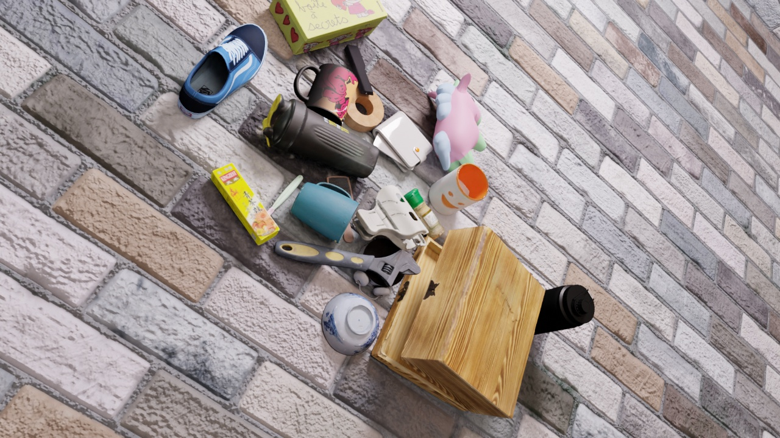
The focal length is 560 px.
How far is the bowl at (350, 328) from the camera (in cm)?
100.2
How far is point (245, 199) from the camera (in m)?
0.946
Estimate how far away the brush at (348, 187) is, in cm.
107.9
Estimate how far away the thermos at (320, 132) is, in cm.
105.7
